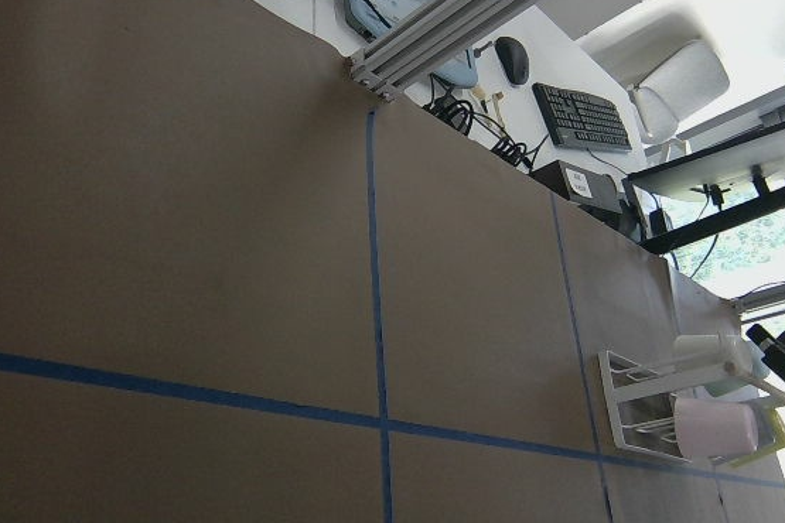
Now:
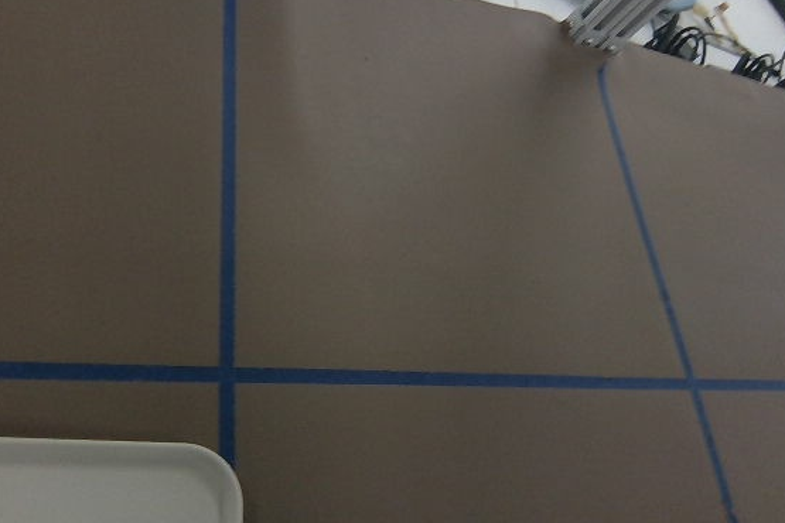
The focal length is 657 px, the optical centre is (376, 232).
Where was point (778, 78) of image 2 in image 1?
[530, 168]
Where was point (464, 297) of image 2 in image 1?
[171, 298]
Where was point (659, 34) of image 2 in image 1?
[438, 101]
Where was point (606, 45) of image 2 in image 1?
[381, 91]
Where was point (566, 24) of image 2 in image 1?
[349, 61]
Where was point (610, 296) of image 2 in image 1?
[326, 325]
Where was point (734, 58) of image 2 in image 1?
[495, 139]
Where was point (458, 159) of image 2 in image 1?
[203, 157]
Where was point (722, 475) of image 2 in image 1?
[392, 514]
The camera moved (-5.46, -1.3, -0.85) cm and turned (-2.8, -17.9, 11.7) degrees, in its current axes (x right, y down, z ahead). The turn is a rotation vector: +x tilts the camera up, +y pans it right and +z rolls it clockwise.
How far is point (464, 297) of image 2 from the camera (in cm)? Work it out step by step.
Match in image 1: (171, 298)
Lens distortion: small
Without the rotation = (171, 298) rotated by (2.8, 17.9, -11.7) degrees = (395, 281)
Disparity in x = 395 - 464 = -69 px
Pixels from centre = 395 - 376 = 19 px
Depth = (focal length * move right - pixels from centre * move ahead) / disparity = (657 * (-5.46) - 19 * (-0.85)) / (-69) = (-3587.22 - (-16.15)) / (-69) = -3571.07 / (-69) = 51.8 cm
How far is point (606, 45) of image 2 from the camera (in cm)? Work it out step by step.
Match in image 1: (381, 91)
Lens distortion: small
Without the rotation = (381, 91) rotated by (2.8, 17.9, -11.7) degrees = (559, 30)
Disparity in x = 559 - 606 = -47 px
Pixels from centre = 559 - 376 = 183 px
Depth = (focal length * move right - pixels from centre * move ahead) / disparity = (657 * (-5.46) - 183 * (-0.85)) / (-47) = (-3587.22 - (-155.55)) / (-47) = -3431.67 / (-47) = 73.0 cm
